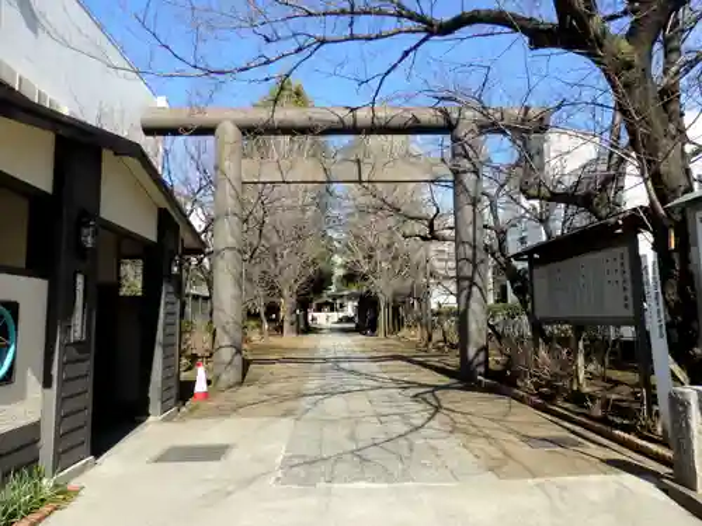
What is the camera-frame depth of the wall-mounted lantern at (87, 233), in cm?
652.3
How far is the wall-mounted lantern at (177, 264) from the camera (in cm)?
1082.8
